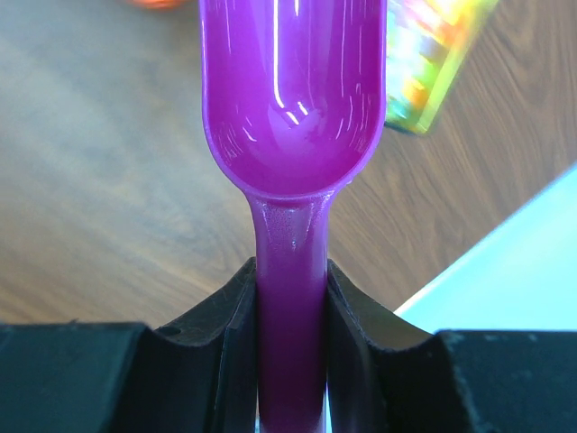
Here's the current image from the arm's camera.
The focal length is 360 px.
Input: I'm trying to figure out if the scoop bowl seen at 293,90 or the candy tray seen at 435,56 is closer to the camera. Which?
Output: scoop bowl
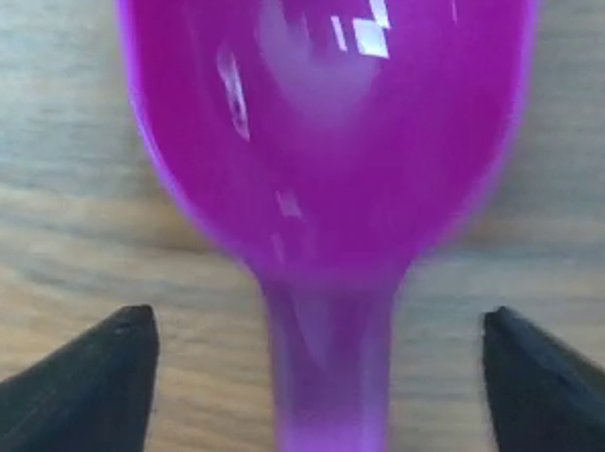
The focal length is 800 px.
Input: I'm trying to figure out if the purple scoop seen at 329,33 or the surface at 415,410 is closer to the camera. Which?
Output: purple scoop seen at 329,33
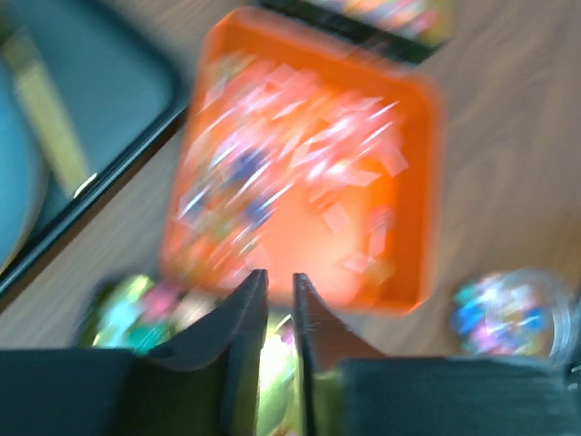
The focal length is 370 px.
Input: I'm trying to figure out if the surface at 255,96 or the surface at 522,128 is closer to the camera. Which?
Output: surface at 255,96
